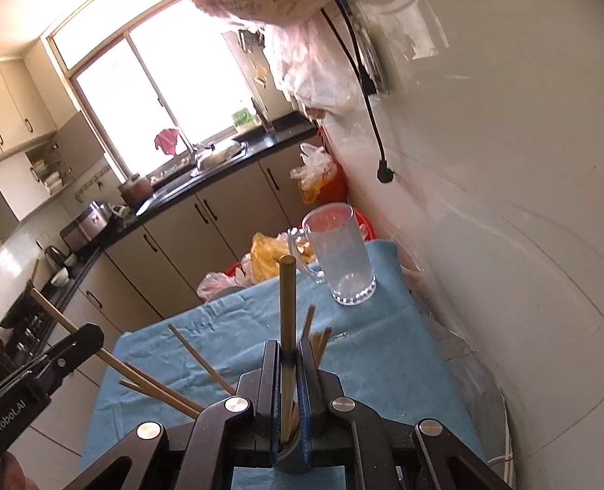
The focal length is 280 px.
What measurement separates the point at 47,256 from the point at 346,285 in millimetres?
1991

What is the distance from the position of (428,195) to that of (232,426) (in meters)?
0.498

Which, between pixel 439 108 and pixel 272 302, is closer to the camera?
pixel 439 108

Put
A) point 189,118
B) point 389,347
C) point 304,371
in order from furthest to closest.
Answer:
point 189,118
point 389,347
point 304,371

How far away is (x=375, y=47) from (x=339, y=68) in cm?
13.4

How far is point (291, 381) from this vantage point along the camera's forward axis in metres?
0.116

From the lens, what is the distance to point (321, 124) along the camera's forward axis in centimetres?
116.8

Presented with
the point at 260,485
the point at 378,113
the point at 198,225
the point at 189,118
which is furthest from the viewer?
the point at 189,118

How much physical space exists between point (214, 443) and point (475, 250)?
0.424 m

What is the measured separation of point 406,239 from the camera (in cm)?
72.3

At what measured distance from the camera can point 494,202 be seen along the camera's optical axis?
27.8 centimetres

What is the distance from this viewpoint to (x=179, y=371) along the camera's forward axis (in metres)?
0.469

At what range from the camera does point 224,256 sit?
1.610m

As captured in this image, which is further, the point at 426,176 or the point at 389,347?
the point at 426,176

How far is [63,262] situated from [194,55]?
1.644 meters

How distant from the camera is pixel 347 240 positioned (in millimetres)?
402

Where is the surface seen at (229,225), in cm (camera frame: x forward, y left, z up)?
(151.3, 39.3, 11.0)

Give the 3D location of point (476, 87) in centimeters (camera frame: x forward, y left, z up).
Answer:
(21.5, -17.9, 16.5)

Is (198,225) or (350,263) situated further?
(198,225)

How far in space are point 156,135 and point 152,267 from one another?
83.2cm

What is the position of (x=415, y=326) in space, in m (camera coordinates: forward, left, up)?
(0.380, -0.168, -0.116)

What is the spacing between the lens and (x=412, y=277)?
78.9cm

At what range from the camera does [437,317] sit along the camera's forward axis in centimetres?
66.3
